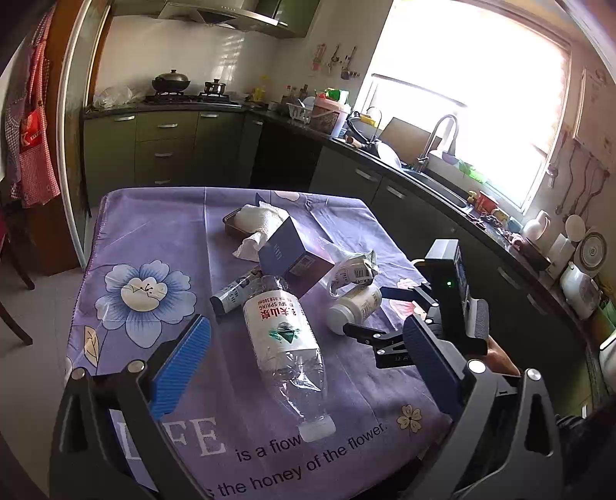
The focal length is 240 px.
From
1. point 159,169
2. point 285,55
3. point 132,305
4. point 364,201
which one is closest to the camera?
point 132,305

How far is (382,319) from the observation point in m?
0.342

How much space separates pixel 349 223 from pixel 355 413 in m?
0.436

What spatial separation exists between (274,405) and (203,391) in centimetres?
7.2

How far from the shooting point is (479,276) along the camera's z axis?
77.0cm

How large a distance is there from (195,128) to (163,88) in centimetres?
46.1

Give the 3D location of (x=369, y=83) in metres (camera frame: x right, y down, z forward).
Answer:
(0.495, -1.310, 1.447)

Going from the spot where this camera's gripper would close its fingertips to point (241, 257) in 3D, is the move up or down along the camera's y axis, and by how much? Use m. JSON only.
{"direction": "up", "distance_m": 0.028}

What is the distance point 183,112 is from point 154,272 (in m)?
1.572

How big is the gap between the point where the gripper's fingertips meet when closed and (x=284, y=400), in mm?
112

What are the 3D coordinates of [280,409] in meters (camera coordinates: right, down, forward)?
(-0.025, 0.157, 0.199)

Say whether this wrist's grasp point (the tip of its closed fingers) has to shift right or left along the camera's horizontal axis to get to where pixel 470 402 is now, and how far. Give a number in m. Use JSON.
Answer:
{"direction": "right", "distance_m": 0.050}

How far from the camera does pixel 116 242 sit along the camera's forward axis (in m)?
0.293

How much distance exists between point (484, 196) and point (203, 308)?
54.20 inches

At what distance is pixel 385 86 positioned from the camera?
139.5 cm

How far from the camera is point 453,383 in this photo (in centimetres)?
6.2

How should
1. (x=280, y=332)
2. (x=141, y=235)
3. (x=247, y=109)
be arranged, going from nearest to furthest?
(x=280, y=332) → (x=141, y=235) → (x=247, y=109)

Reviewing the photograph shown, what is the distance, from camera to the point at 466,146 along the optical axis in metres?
1.146

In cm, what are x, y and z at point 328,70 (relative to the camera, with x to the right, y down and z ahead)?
(18.9, -154.8, 157.3)

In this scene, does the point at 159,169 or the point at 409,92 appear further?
the point at 159,169

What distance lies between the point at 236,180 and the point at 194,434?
1.997 meters

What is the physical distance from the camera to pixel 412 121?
1.353 meters

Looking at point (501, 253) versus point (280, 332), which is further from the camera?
point (501, 253)

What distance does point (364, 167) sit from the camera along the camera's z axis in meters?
1.053

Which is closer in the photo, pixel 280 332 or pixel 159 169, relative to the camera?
pixel 280 332

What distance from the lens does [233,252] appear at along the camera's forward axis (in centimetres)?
36.7

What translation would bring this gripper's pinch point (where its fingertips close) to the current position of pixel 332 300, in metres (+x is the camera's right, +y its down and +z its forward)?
(0.040, 0.037, 0.217)
